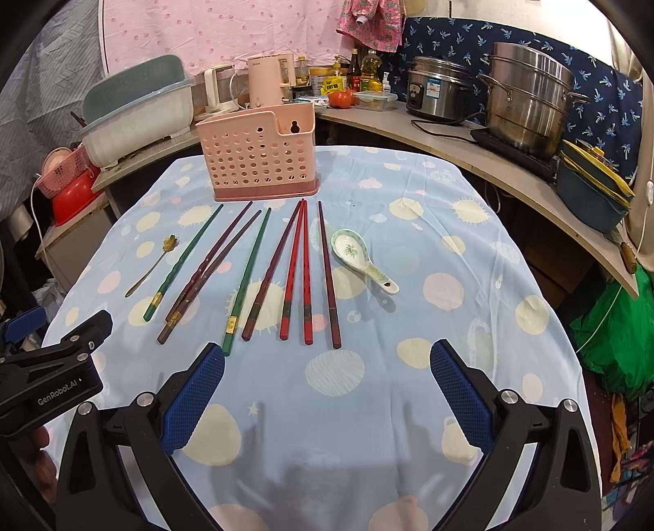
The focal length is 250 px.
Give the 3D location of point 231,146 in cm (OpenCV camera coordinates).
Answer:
(-15.1, -20.1, 33.7)

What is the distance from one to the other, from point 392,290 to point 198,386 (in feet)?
0.604

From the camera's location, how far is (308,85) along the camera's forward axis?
950mm

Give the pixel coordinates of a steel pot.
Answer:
[527, 102]

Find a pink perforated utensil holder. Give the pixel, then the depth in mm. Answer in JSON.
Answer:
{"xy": [258, 159], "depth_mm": 354}

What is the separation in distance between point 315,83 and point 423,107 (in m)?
0.514

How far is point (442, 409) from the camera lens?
169mm

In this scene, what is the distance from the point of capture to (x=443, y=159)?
52.0 centimetres

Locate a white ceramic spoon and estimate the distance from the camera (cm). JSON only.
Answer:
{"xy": [362, 257], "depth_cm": 29.2}

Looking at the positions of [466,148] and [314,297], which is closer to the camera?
[314,297]

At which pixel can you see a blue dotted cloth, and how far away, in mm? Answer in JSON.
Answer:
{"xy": [449, 326], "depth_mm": 225}

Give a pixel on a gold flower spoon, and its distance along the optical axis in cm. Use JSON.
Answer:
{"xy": [169, 243], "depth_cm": 32.3}

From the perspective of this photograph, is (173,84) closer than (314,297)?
No

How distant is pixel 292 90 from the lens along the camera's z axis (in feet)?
2.917

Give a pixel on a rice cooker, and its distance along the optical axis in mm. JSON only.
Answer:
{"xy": [440, 88], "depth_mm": 657}

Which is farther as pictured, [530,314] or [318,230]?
[318,230]

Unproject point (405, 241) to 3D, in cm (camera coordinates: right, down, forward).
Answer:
(9.6, -4.2, 30.9)

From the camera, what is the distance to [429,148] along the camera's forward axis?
538mm

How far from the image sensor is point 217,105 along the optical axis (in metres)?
0.722

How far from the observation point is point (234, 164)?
0.361 meters

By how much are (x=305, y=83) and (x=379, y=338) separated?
4.000ft

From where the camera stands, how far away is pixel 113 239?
35.0 centimetres

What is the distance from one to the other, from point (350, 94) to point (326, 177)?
0.691 meters
